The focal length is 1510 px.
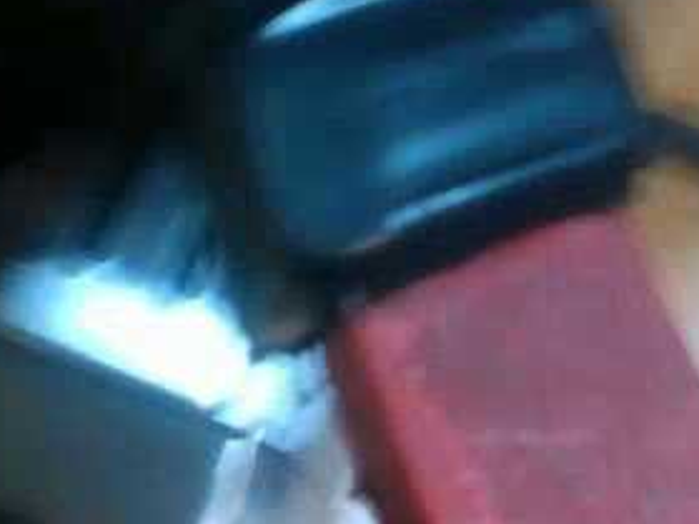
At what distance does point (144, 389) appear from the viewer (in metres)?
0.227

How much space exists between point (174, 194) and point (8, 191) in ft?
0.084

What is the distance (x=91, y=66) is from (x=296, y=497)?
3.01 inches

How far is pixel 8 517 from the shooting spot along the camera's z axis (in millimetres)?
229

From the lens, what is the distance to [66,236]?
0.759ft

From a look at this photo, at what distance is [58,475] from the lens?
226mm

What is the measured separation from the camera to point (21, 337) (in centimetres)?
22.8

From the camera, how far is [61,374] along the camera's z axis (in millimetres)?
227

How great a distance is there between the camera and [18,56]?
23.9 centimetres

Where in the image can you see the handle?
(434, 114)

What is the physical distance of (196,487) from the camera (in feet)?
0.744

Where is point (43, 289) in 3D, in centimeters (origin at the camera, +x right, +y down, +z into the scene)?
(-4.7, 0.4, 22.9)

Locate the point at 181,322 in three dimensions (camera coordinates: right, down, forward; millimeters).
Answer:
(-25, 9, 229)
